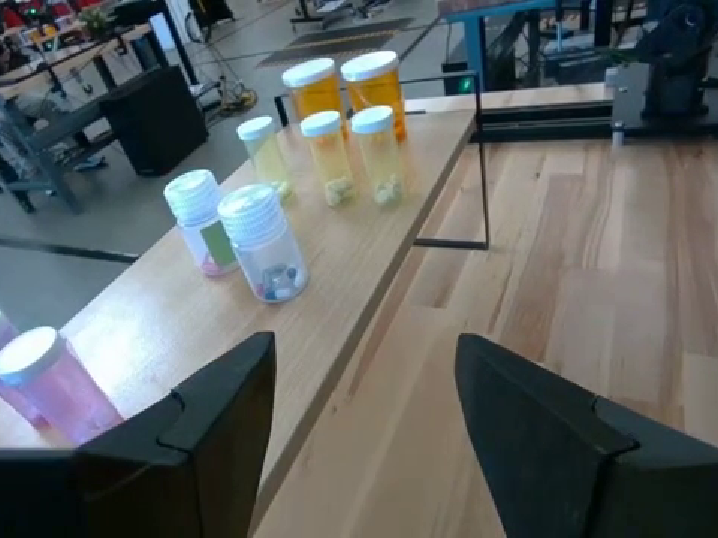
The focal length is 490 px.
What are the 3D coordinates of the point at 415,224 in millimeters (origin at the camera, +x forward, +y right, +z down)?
(307, 35, -28)

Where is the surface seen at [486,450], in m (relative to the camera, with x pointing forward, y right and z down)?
(0.091, 0.024, 0.034)

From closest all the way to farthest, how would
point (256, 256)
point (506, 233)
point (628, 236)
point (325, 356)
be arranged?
point (325, 356) → point (256, 256) → point (628, 236) → point (506, 233)

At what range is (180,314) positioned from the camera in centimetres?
28.4

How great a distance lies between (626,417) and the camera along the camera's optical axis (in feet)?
0.229

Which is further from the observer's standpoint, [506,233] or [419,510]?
[506,233]

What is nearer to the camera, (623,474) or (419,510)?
(623,474)

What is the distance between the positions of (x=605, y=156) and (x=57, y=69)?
10.232 ft

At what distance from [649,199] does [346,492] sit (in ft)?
1.343

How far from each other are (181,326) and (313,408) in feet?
0.351

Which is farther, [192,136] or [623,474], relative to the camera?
[192,136]

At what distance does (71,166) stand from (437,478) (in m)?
3.407

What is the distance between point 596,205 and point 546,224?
5.6cm

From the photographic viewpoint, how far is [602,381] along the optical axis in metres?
0.353

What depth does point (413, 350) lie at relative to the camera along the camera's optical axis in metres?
0.417

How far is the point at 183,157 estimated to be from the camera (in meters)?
3.172

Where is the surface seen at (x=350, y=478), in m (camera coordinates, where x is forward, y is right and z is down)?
(0.338, -0.006, 0.148)

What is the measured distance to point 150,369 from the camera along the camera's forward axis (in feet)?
0.826

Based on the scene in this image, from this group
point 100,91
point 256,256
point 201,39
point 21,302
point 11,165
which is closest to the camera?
point 256,256

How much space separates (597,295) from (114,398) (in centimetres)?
37.4

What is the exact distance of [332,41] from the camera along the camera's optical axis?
170.91 inches

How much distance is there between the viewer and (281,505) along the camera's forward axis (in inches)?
13.17

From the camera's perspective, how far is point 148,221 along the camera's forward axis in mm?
2545
